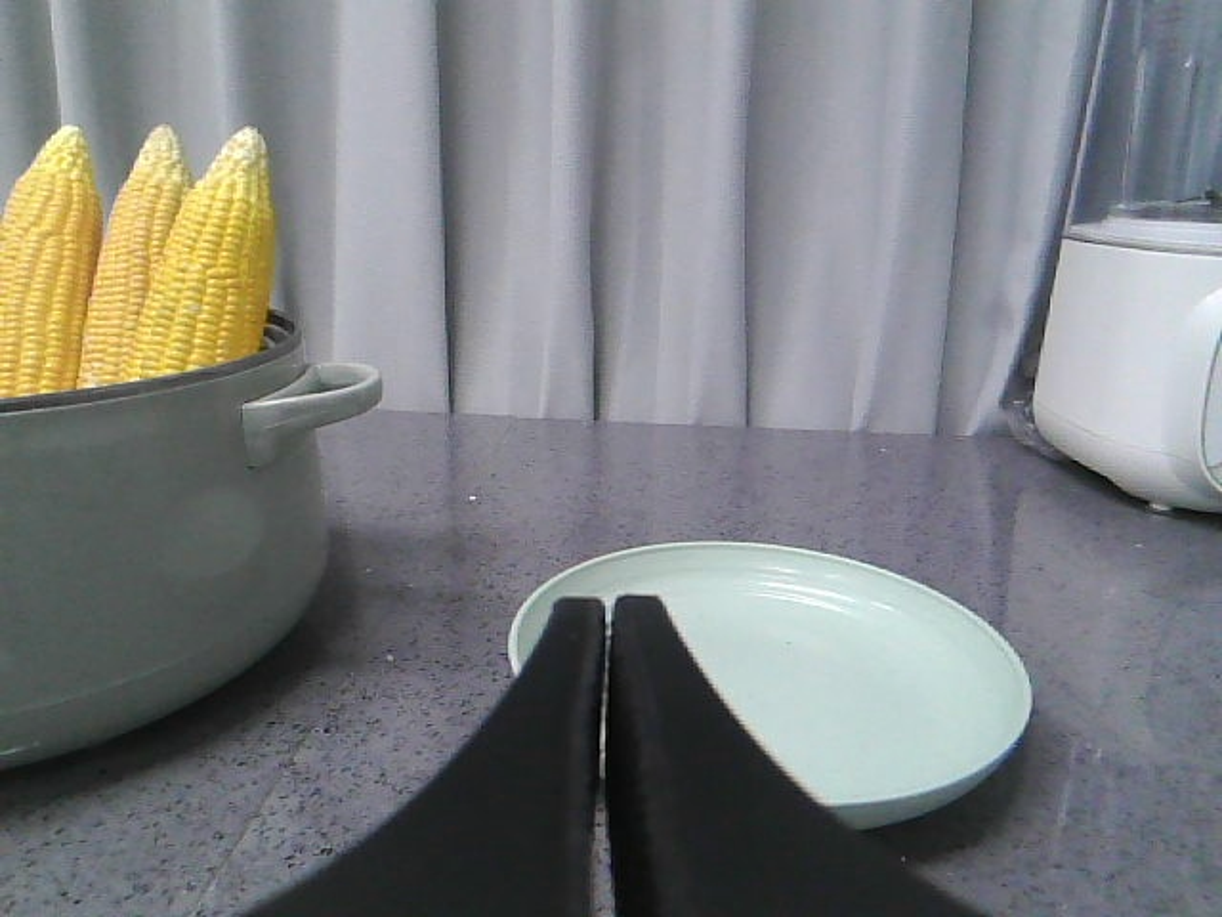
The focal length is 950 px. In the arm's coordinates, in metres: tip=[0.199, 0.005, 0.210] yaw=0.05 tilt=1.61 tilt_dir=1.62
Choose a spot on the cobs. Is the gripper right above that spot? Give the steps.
Cobs: at (142, 260)
Going straight down, the gripper lands: below the picture
Offset right in the picture ≈ -0.208 m
Offset up in the picture ≈ 0.333 m
Picture right, in the arm's axes = (cos(yaw), sin(yaw)) = (cos(0.05), sin(0.05)) = (0.999, 0.050)
Picture up, in the arm's axes = (-sin(yaw), cos(yaw)) = (-0.050, 0.999)
Move = offset right × picture right + offset up × picture up = -0.208 × (0.999, 0.050) + 0.333 × (-0.050, 0.999) = (-0.224, 0.322) m
Target = tip + move = (0.199, 0.005) + (-0.224, 0.322) = (-0.025, 0.327) m
Distance to move = √((-0.224)² + 0.322²) = 0.392 m
Lined up (within 0.02 m)? 0.392 ≥ 0.02, so no
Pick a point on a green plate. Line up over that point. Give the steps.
Green plate: at (860, 681)
Going straight down, the gripper lands: below the picture
Offset right in the picture ≈ 0.108 m
Offset up in the picture ≈ 0.228 m
Picture right, in the arm's axes = (cos(yaw), sin(yaw)) = (cos(0.05), sin(0.05)) = (0.999, 0.050)
Picture up, in the arm's axes = (-sin(yaw), cos(yaw)) = (-0.050, 0.999)
Move = offset right × picture right + offset up × picture up = 0.108 × (0.999, 0.050) + 0.228 × (-0.050, 0.999) = (0.096, 0.233) m
Target = tip + move = (0.199, 0.005) + (0.096, 0.233) = (0.295, 0.238) m
Distance to move = √(0.096² + 0.233²) = 0.252 m
Lined up to begin with (within 0.02 m)? 0.252 ≥ 0.02, so no
